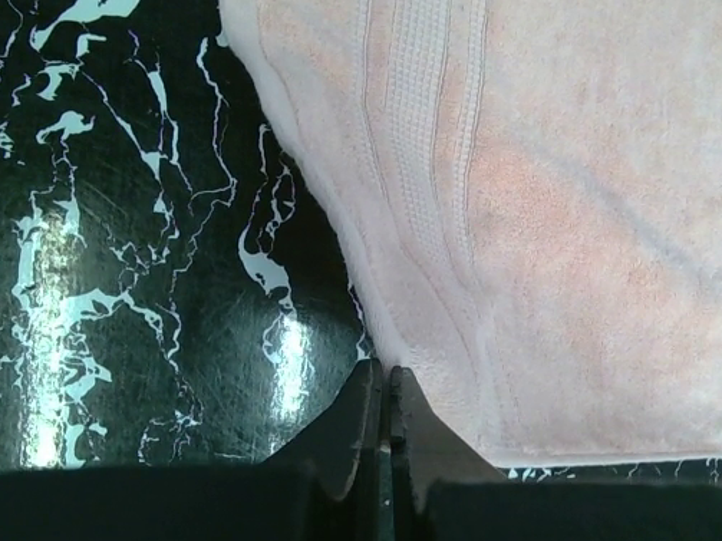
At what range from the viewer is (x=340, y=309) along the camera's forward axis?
290mm

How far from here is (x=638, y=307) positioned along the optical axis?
0.349 metres

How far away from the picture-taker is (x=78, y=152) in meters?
0.248

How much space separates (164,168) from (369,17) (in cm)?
12.2

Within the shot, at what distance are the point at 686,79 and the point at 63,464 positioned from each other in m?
0.406

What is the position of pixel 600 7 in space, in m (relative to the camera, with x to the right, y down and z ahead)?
(0.137, -0.150, 0.318)

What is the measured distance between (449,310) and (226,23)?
0.586ft

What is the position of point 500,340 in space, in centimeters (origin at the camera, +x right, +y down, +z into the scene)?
(8.1, 4.1, 31.9)

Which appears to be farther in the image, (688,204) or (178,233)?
(688,204)

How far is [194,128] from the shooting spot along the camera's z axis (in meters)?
0.261

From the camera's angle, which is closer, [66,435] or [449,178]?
[66,435]

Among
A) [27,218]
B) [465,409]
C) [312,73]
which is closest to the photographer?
[27,218]

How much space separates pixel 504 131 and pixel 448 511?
0.963 ft

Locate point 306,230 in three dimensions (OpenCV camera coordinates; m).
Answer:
(-0.027, -0.020, 0.281)

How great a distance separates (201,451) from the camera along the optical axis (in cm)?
27.6

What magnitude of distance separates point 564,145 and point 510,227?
6.0 centimetres

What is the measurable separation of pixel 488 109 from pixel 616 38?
9.6 cm

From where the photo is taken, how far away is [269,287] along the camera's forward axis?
278mm

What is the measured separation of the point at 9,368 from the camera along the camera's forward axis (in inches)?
9.77

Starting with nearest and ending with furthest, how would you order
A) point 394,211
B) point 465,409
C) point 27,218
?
point 27,218 < point 394,211 < point 465,409

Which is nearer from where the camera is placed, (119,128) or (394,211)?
(119,128)

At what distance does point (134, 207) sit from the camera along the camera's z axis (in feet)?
0.843

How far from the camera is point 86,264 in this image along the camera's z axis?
254mm
